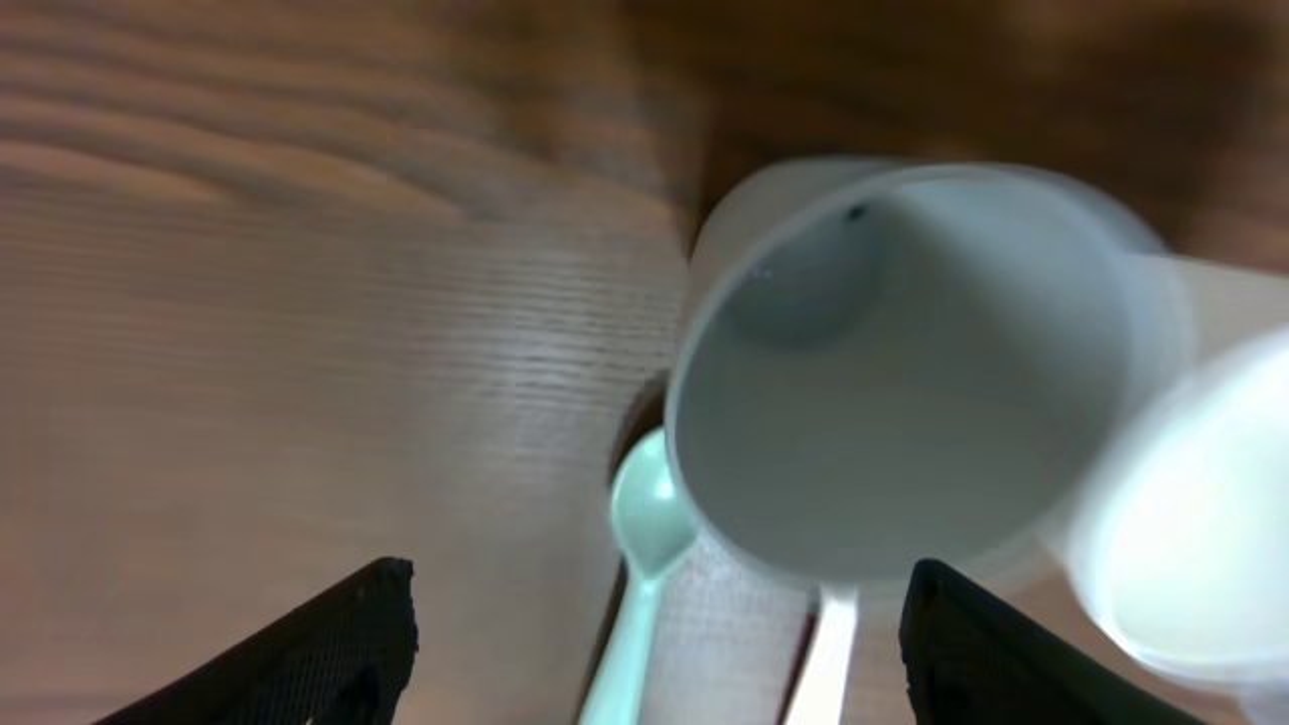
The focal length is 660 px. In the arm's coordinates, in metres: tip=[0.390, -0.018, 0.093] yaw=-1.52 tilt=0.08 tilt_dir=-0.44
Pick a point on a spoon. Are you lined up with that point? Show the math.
Spoon: pixel (655, 532)
Where the gripper would land: (633, 352)
Offset right in the image ≈ 0.007 m
Offset up in the image ≈ -0.057 m
Image right, in the arm's axes = (cos(yaw), sin(yaw)) = (cos(-1.52), sin(-1.52)) = (0.051, -0.999)
Image up, in the arm's axes = (-sin(yaw), cos(yaw)) = (0.999, 0.051)
Move = offset right × image right + offset up × image up = 0.007 × (0.051, -0.999) + (-0.057) × (0.999, 0.051) = (-0.057, -0.010) m
Goal = tip + move = (0.390, -0.018) + (-0.057, -0.010) = (0.333, -0.028) m
Distance to move = √((-0.057)² + (-0.010)²) = 0.058 m
Lined up (within 0.02 m)? 0.058 ≥ 0.02, so no
